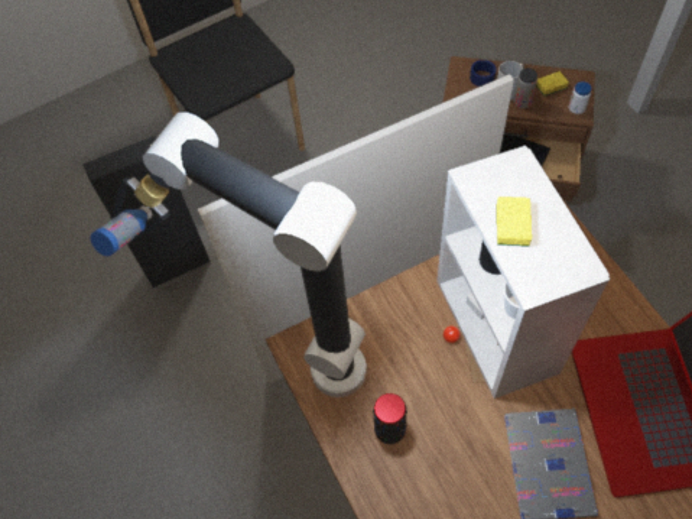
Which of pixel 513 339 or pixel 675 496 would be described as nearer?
pixel 513 339

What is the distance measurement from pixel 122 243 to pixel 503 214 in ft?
2.50

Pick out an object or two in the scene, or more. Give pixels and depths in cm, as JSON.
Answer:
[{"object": "sponge", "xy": [513, 221], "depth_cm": 128.6}, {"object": "jar", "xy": [390, 418], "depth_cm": 144.3}, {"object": "bottle", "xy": [120, 230], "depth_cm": 147.6}, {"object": "laptop", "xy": [686, 401], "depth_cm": 155.3}]

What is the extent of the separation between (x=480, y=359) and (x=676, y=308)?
1.39m

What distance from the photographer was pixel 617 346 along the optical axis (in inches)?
64.20

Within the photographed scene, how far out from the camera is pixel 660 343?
64.10 inches

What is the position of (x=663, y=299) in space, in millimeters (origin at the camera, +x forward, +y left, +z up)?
(2672, -1205, -153)

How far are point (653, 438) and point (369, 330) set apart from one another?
2.208ft

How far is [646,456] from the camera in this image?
4.910 ft

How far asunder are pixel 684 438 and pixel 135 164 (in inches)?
67.99

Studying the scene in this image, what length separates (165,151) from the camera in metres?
1.29

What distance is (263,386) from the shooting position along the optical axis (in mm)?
2586

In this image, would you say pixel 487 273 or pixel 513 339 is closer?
pixel 513 339

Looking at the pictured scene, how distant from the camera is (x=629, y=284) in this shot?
1.73 m

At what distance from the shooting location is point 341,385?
1.60m

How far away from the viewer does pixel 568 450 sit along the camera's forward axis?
1512 millimetres

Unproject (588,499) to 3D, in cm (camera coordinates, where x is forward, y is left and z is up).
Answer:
(145.6, -50.2, -49.6)
